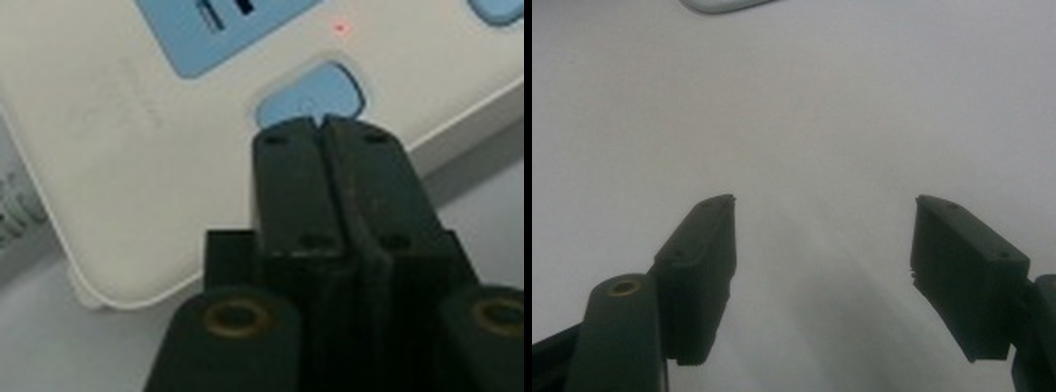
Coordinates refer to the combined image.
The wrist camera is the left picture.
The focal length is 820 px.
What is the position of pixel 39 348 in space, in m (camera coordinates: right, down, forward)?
(-0.047, 0.032, 0.173)

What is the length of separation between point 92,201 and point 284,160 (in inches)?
2.17

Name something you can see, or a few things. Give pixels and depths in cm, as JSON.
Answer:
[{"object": "small red light", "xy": [341, 24], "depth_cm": 14.2}, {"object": "blue switch", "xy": [310, 96], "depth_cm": 14.1}]

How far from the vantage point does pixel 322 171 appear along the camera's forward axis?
0.098 meters

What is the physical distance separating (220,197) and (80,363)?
2.15 inches

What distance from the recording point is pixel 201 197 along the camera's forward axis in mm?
142

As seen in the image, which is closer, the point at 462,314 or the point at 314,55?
the point at 462,314

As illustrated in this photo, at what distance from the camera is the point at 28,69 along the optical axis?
0.153 meters

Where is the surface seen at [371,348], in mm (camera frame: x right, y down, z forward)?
(11, 15, 81)

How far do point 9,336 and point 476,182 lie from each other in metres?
0.102

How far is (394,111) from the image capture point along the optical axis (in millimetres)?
138

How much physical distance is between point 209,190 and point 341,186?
0.050 metres

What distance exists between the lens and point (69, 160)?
5.83 inches

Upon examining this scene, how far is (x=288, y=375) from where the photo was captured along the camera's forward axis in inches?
2.59

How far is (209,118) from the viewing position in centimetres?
14.4

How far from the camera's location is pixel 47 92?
0.497 feet

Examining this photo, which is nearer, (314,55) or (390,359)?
(390,359)
